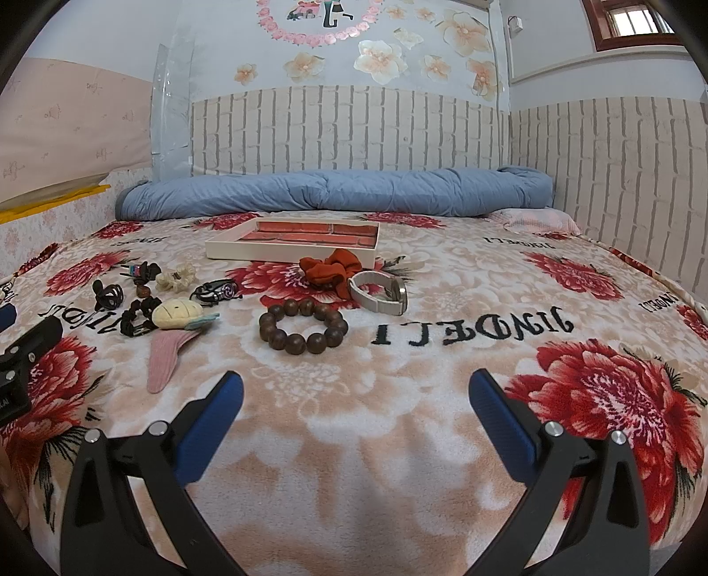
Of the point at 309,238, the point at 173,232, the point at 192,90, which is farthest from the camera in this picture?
the point at 192,90

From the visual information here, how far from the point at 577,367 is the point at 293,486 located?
10.77 inches

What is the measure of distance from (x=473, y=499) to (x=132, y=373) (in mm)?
283

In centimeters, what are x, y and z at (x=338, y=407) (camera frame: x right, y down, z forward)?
(-1.1, 8.0, 17.5)

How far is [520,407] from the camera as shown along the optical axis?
0.244 feet

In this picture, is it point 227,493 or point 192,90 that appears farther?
point 192,90

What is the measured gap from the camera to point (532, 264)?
1.715ft

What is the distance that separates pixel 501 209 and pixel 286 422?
109.2 cm

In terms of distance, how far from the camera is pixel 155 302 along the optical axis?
0.895 feet

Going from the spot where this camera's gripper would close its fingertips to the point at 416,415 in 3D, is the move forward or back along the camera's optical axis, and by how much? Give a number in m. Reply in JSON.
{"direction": "forward", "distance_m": 0.044}

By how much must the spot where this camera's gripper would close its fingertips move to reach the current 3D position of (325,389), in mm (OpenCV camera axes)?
(-23, 36, 63)

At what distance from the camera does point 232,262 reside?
462 mm

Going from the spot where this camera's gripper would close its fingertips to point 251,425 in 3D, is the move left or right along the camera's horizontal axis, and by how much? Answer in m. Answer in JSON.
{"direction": "left", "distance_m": 0.068}

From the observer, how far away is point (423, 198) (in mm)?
959

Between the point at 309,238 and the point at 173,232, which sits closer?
the point at 309,238

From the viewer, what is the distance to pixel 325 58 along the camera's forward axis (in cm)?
103.5

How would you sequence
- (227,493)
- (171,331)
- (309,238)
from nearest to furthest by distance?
(227,493), (171,331), (309,238)

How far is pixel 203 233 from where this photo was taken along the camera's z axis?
671 mm

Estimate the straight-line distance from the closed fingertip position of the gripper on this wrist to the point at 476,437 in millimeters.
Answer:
103

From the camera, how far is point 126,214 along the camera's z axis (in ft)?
2.905

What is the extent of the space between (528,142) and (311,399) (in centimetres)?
158.7

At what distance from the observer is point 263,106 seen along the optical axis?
3.704 feet

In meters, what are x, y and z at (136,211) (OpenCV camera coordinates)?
(-0.969, -0.352, 0.888)

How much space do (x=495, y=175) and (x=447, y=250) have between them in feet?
2.265

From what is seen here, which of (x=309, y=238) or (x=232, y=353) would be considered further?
(x=309, y=238)

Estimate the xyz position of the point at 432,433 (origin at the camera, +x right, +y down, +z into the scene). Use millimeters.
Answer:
(51, 94, 158)

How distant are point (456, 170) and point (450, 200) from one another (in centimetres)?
20.6
